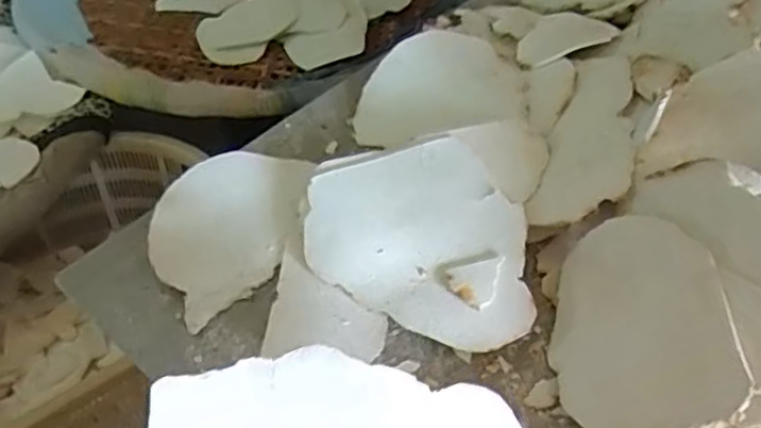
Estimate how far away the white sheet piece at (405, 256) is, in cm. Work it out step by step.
Edges: (304, 243), (525, 243)
True span: about 15.1 cm
Apparent span = 525 - 304 = 221 px
Focal length: about 690 px
Distance = focal length * true span / apparent span = 690 * 15.1 / 221 = 47.1 cm
